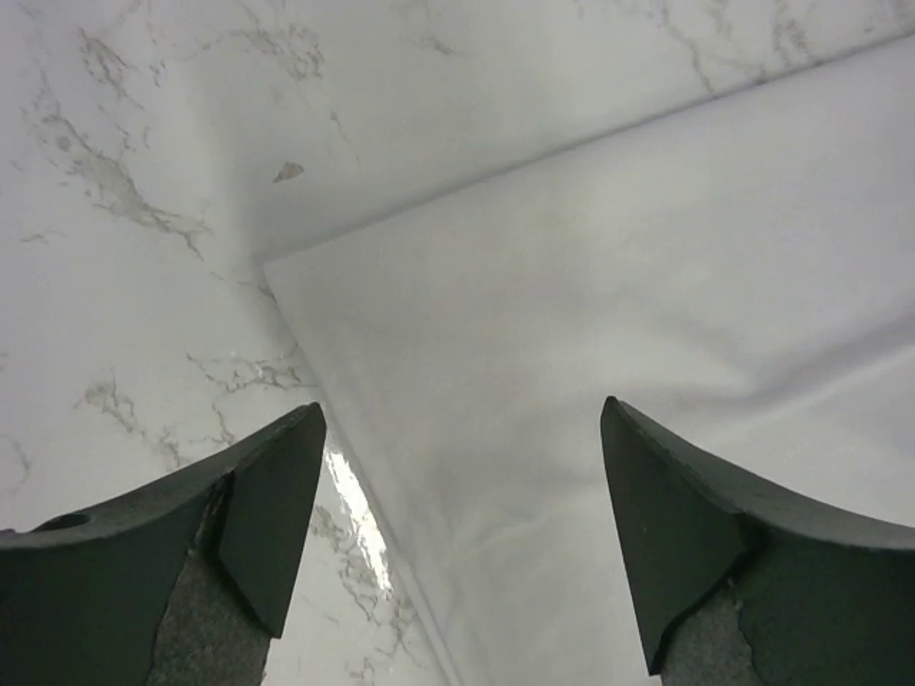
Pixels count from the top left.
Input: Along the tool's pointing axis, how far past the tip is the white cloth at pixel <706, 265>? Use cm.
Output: around 10.7 cm
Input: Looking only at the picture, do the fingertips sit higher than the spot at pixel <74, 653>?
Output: yes
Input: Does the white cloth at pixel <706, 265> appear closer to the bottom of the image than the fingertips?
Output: no
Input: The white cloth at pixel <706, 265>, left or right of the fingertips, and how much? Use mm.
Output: 111 mm to the right
